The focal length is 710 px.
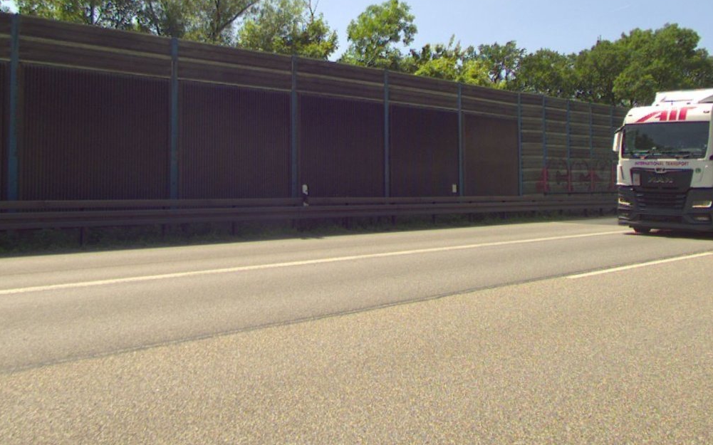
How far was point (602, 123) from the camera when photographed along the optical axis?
110 ft

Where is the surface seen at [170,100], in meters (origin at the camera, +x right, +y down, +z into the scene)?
(-4.62, -2.90, 17.00)

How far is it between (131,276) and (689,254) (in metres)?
10.6

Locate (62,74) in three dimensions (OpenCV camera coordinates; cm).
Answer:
(-652, -314, 1488)

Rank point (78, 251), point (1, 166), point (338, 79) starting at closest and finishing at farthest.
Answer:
point (78, 251)
point (1, 166)
point (338, 79)

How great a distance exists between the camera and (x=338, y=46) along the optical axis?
103 ft

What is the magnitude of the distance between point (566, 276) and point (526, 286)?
4.51 feet

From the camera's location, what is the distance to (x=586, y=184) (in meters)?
32.4

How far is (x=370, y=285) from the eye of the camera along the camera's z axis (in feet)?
32.1

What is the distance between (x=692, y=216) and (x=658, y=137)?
2667mm

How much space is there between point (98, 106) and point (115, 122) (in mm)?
553

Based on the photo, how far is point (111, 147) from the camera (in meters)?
15.8

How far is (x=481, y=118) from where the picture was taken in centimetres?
2662

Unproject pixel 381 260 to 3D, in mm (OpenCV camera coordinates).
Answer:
(405, 633, 12703)

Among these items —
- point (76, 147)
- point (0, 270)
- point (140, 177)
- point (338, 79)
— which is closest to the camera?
point (0, 270)

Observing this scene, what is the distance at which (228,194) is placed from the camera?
18280 millimetres

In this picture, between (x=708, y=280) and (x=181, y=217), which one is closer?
(x=708, y=280)

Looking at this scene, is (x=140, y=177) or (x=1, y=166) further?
(x=140, y=177)

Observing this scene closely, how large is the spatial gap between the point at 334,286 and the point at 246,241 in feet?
22.1

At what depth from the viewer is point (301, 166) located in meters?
20.1

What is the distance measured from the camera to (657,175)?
19.8m

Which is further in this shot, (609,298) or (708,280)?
(708,280)

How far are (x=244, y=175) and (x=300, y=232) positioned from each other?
2.23 meters
